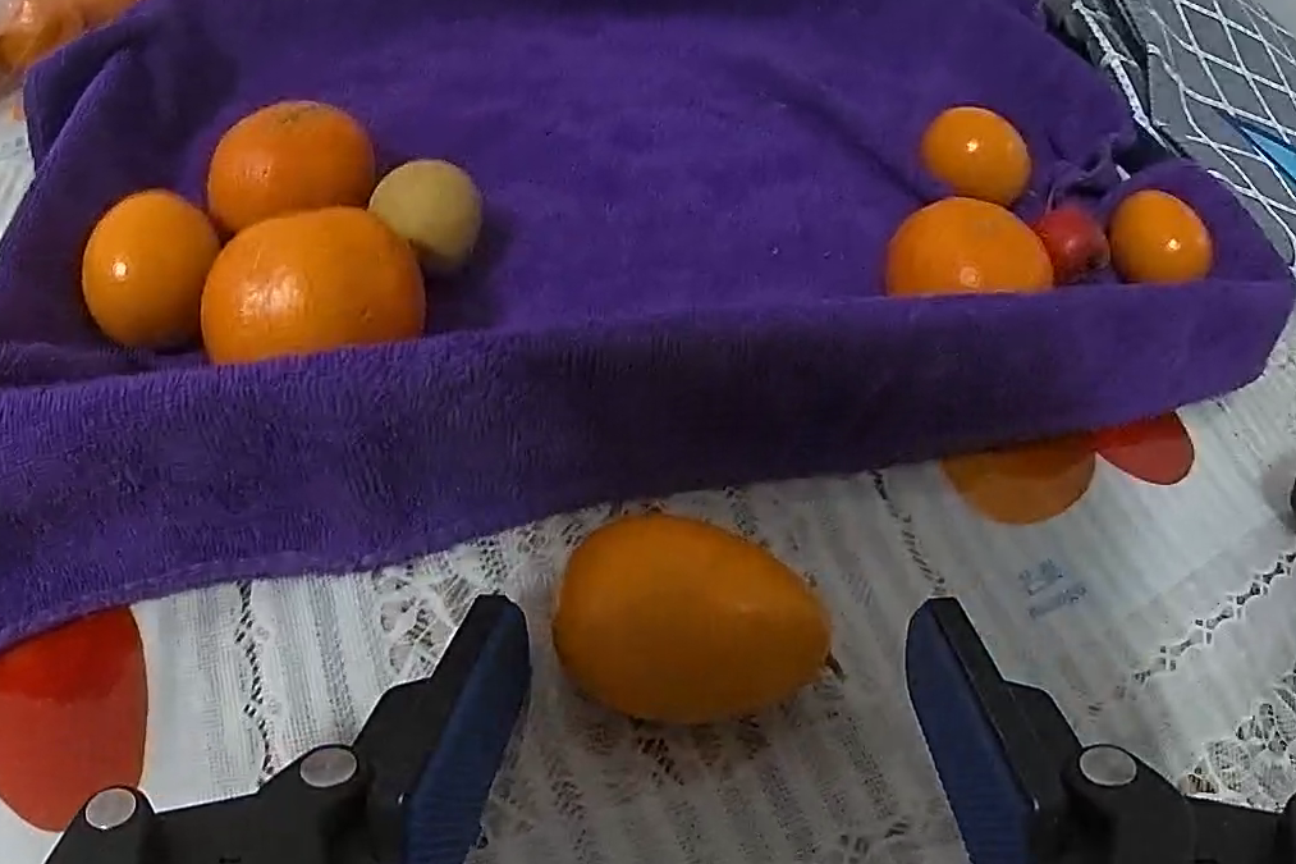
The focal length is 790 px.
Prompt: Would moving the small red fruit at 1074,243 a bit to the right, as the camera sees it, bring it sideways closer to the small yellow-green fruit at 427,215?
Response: No

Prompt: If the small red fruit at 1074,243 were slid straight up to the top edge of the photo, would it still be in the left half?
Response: No

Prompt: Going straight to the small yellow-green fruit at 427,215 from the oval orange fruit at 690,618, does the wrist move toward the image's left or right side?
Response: Left

